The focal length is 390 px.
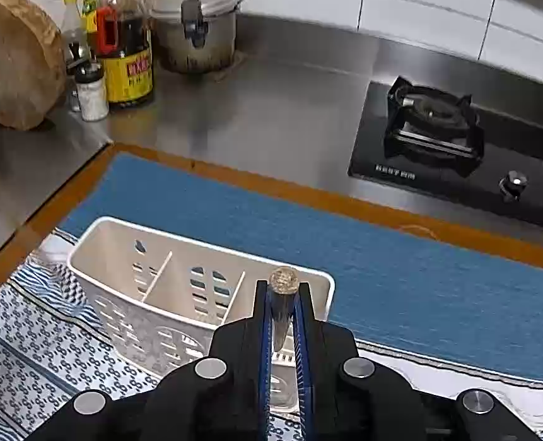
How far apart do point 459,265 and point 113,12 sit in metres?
0.741

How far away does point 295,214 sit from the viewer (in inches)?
20.00

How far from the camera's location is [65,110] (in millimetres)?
755

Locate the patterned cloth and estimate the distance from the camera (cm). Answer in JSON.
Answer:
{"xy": [39, 373], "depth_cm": 33.3}

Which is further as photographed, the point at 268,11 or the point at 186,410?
the point at 268,11

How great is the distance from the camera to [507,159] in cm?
71.5

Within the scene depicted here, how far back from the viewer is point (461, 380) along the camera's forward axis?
0.350m

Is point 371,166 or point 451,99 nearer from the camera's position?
point 371,166

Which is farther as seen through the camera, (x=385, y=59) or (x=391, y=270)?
(x=385, y=59)

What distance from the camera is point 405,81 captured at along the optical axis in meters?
0.796

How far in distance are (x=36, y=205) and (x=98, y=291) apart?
0.375 metres

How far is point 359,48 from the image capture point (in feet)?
2.987

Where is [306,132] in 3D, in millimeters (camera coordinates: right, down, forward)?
(66, -169, 731)

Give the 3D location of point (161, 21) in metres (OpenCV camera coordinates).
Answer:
(-0.257, -0.454, 0.784)

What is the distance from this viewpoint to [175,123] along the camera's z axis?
72.6 cm

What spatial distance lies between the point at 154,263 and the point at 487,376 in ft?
1.176

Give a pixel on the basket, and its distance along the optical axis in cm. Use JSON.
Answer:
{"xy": [127, 247], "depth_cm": 31.3}

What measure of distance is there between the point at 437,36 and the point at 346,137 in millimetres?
426

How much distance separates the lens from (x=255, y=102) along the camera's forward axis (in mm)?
804
